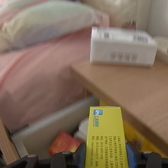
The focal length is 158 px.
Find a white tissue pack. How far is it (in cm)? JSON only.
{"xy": [122, 49], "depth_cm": 29.1}
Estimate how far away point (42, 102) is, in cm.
38.8
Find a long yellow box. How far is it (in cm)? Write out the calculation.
Location: (104, 138)
Edge pixels: (86, 147), (125, 147)
Span in pixels = 125 - 86 = 39 px
Real span ~ 3.1 cm
Depth = focal length * real span / span in pixels = 158 * 3.1 / 39 = 12.6 cm
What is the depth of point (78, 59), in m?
0.42
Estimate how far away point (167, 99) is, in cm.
25.2
